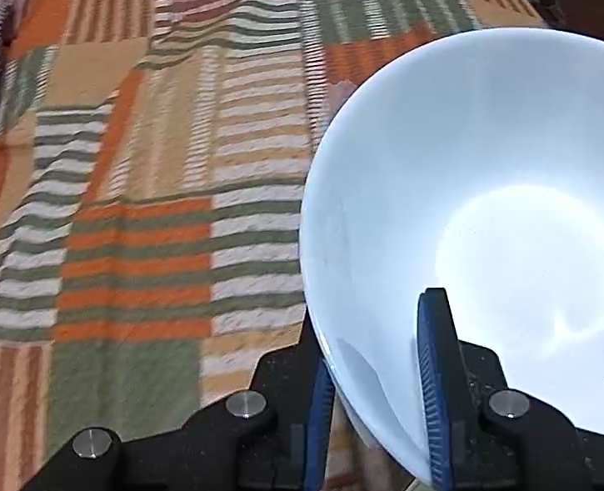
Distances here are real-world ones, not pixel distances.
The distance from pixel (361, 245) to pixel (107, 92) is 47.2 centimeters.
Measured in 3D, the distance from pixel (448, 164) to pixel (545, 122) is 3.8 centimeters.
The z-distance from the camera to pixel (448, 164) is 14.8 centimeters.
